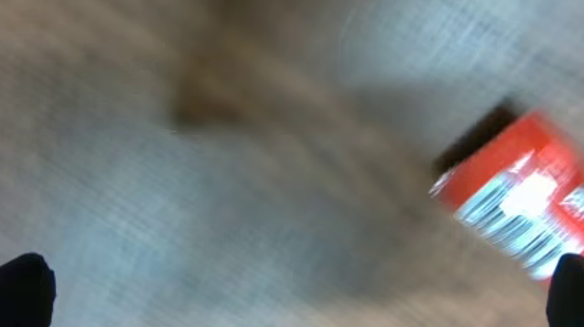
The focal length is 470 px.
In OpenGL-style texture coordinates with v = 0 at the bottom of the image, which has the smaller v, the white barcode at (533,238) or the red packet at (520,188)?
the white barcode
Where should a robot be, right or left of the red packet at (520,188), to pull it away from the side edge of the picture it's nearest?
left
Swinging the camera right or left would put the red packet at (520,188) farther from the centre of view. Which is it?
left
